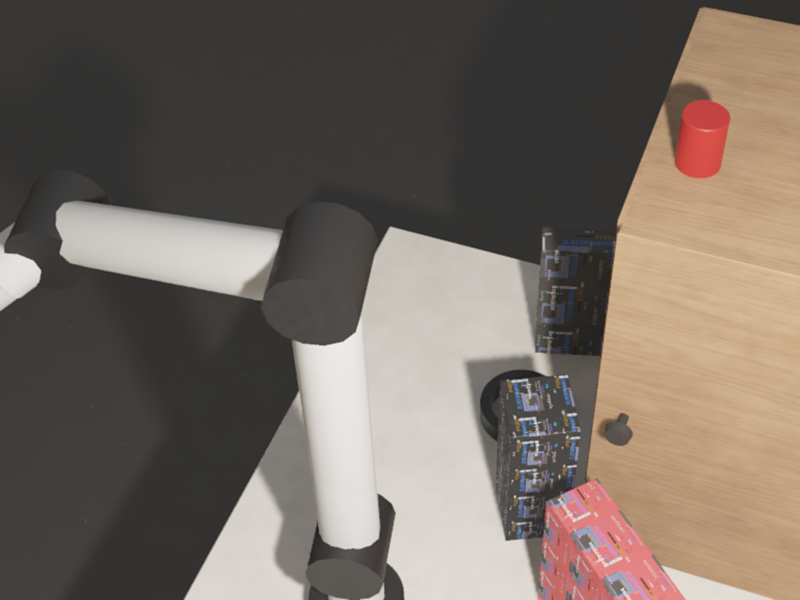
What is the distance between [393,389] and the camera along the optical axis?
1.686 meters

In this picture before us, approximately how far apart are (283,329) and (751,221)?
414mm

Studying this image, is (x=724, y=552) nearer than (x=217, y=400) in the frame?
Yes

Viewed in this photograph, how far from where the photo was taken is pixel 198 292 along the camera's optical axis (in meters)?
2.815

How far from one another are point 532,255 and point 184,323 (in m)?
0.730

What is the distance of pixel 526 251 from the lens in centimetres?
286.7

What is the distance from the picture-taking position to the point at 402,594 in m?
1.459

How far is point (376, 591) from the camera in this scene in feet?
4.477

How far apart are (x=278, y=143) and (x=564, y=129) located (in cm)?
65.1

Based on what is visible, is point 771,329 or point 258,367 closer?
point 771,329

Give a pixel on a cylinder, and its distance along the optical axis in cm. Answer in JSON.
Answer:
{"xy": [702, 139], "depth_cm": 117.8}

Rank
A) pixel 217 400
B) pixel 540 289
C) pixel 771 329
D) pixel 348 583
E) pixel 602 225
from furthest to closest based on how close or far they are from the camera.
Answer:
pixel 602 225 → pixel 217 400 → pixel 540 289 → pixel 348 583 → pixel 771 329

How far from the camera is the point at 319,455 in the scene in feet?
4.036

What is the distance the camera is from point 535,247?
287.4 cm

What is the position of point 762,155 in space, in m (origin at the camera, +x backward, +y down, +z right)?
(-1.231, -0.130, 0.325)

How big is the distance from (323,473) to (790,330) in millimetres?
432

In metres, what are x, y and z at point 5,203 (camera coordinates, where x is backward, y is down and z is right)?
(-3.008, -0.212, -0.865)

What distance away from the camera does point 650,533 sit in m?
1.471
